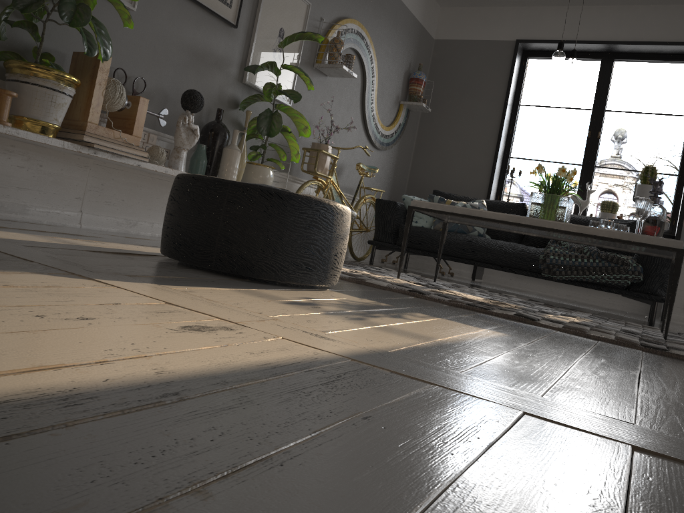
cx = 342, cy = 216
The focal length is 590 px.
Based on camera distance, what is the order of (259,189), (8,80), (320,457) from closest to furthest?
(320,457)
(259,189)
(8,80)

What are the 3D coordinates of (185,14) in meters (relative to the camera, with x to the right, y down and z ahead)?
(-0.91, -1.17, 3.44)

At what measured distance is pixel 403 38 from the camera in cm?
609

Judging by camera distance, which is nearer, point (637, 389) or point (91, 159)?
point (637, 389)

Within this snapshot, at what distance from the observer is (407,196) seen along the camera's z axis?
5.11m

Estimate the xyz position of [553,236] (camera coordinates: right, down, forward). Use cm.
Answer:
(130, 12, 362)

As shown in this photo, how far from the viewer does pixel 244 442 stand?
60cm

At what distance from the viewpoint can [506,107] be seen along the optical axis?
20.7 ft

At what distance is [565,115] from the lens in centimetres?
3591

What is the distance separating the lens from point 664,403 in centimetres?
128

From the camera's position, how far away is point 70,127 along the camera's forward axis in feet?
8.96

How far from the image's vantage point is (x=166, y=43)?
335 centimetres

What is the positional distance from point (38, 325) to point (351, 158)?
4.69 m

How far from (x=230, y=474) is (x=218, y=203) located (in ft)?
5.20

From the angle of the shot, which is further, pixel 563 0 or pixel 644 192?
pixel 563 0

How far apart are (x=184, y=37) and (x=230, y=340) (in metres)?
2.81

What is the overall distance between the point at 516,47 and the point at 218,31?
378 centimetres

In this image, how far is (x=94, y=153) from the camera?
269 cm

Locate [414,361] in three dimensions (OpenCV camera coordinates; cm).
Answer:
(15, 29, 119)

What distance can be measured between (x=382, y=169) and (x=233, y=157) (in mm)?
2781

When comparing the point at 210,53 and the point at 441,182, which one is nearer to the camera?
the point at 210,53

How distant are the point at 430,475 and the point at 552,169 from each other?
3764 cm

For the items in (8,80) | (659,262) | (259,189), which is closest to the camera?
(259,189)
